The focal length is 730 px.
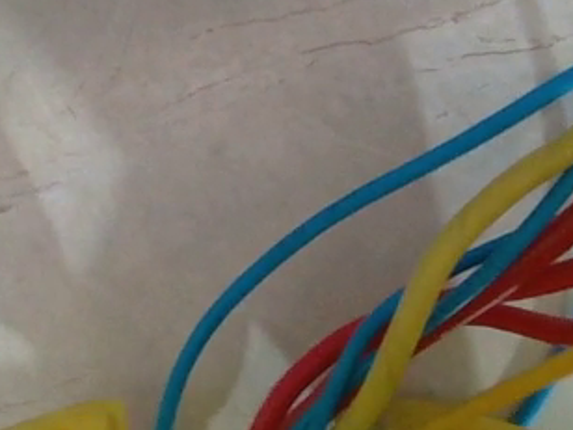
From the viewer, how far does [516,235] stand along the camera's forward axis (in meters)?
0.075

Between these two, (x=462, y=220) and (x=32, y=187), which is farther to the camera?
(x=32, y=187)

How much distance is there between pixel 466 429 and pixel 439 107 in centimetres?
3.7

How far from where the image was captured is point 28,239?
0.098m

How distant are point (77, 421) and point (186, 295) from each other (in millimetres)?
21

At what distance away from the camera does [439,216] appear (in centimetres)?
9.1

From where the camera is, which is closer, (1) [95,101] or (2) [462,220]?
(2) [462,220]

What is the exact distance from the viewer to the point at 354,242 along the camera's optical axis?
0.304 feet

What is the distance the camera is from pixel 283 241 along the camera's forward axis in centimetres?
9.3

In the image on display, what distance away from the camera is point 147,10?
0.299ft

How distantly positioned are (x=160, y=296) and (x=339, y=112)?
0.111 feet

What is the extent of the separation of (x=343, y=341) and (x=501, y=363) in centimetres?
2.2

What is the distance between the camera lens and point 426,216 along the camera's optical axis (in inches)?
3.58

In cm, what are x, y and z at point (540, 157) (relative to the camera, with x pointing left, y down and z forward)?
(-2.4, -0.6, 7.0)

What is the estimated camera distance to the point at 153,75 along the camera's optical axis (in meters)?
0.092

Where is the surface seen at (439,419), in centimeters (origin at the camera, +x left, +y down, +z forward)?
(-1.7, 2.2, 8.3)

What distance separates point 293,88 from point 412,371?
39mm

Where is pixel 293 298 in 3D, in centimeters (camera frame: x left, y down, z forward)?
(-0.1, 1.1, 9.5)

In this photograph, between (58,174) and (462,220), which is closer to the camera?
(462,220)

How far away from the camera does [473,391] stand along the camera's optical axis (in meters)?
0.094

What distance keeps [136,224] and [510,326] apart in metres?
0.048
